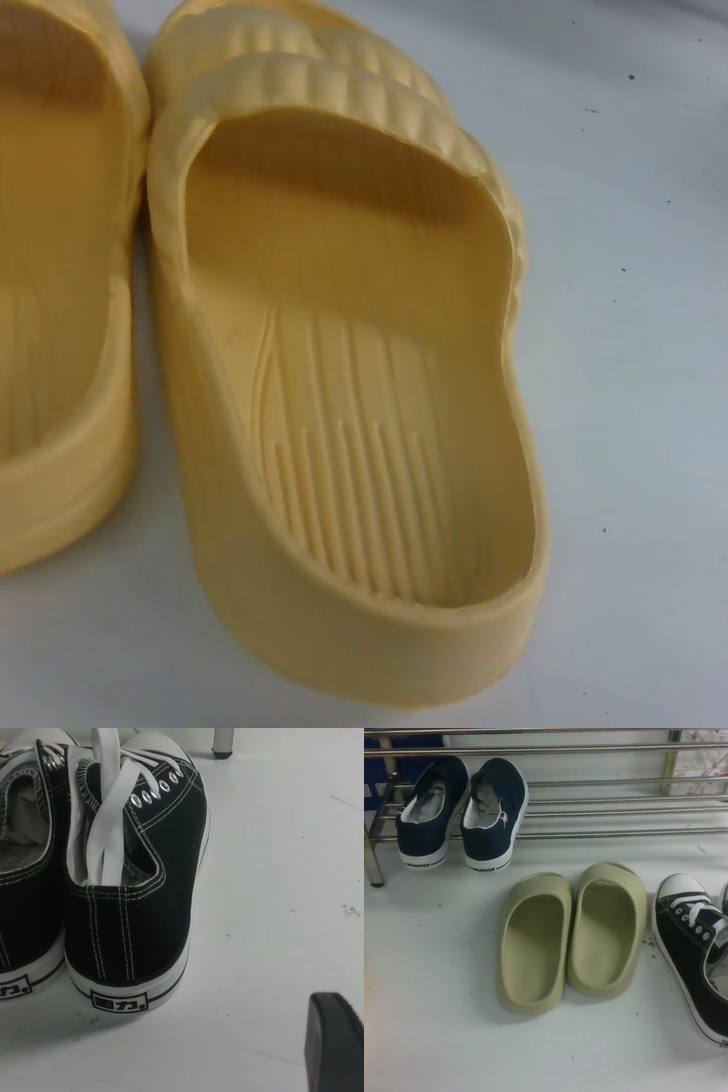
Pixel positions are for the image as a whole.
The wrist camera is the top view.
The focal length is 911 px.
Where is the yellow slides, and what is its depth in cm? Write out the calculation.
Position in the image: (337, 365)
Edges: (162, 365), (512, 337)
Apparent size = √((512 − 162)² + (365 − 337)²) = 351 px
True size ≈ 8.9 cm
Distance from the camera = focal length × true size ÷ apparent size = 911 × 8.9 ÷ 351 = 23.1 cm
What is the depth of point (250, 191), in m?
0.256
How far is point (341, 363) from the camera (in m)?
0.239
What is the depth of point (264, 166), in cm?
25.7
